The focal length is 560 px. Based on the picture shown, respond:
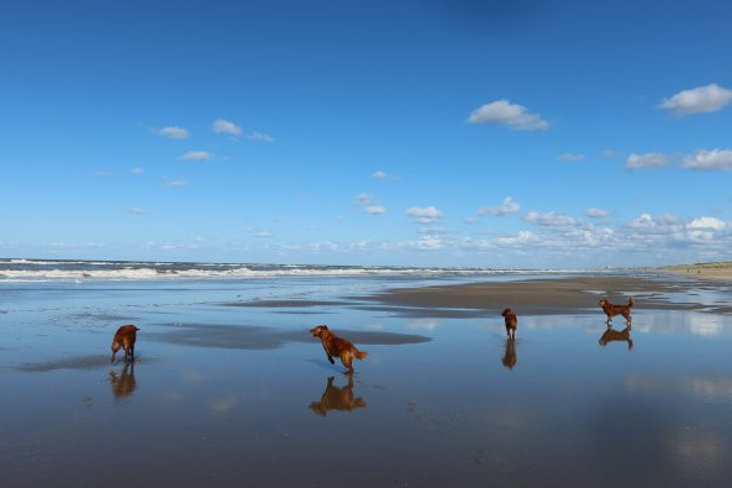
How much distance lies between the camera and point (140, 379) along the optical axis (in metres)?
9.46

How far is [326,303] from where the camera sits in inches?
1029

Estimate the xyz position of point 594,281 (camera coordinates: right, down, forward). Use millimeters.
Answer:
(24456, 4028, 58634)

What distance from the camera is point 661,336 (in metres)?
14.5

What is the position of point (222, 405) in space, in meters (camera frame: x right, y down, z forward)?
(-1.99, 2.27, 7.83)

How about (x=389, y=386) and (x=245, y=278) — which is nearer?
(x=389, y=386)

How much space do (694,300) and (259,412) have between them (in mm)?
26706

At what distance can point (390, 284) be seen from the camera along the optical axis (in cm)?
4778

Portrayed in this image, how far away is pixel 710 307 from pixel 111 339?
905 inches

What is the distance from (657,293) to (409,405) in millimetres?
32644

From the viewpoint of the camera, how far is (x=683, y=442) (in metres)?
6.09

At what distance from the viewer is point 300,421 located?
7075mm

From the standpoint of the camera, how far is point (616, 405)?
7662 mm

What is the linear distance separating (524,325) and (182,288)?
2684 cm

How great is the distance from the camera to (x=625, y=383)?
905 centimetres

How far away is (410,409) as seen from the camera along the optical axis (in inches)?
299

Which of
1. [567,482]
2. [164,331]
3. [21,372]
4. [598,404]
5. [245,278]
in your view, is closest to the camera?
[567,482]

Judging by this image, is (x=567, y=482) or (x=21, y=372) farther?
(x=21, y=372)

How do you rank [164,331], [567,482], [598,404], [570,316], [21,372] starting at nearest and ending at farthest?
[567,482] < [598,404] < [21,372] < [164,331] < [570,316]

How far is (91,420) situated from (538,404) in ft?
19.5

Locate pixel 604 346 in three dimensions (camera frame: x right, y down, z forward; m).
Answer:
(5.66, 2.45, 12.96)

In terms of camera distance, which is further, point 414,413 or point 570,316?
point 570,316

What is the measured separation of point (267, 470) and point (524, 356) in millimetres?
7585
